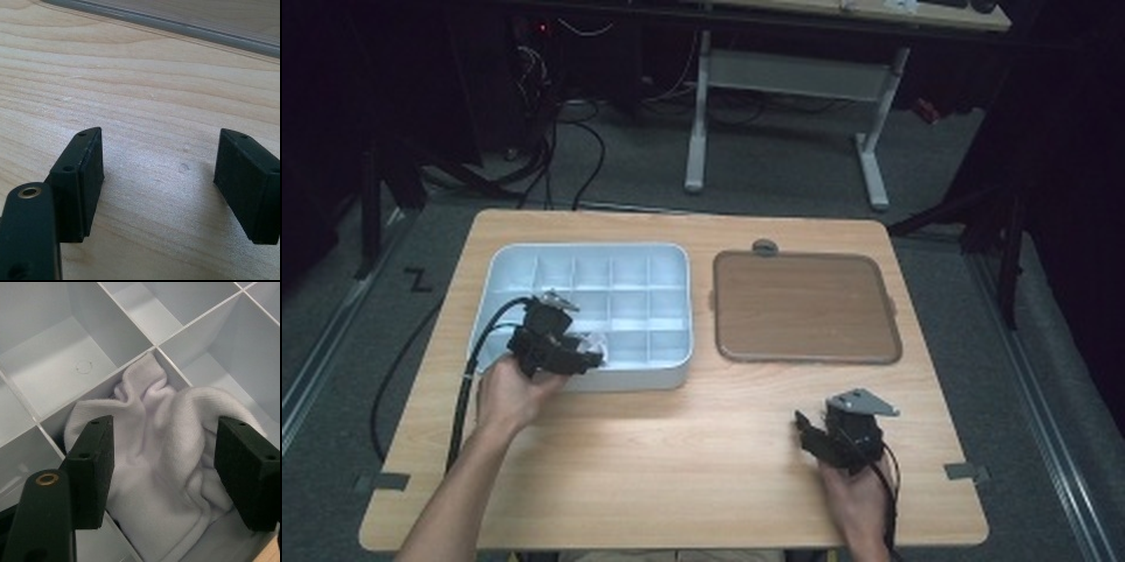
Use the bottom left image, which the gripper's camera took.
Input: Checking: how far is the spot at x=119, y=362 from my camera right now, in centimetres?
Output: 22.7 centimetres.
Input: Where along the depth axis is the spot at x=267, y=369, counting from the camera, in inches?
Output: 8.6 inches.
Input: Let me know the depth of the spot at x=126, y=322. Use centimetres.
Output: 18.6 centimetres.
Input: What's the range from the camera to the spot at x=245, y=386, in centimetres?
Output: 24.5 centimetres.
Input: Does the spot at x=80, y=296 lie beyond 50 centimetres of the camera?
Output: Nope.
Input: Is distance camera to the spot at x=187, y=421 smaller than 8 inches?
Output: Yep.
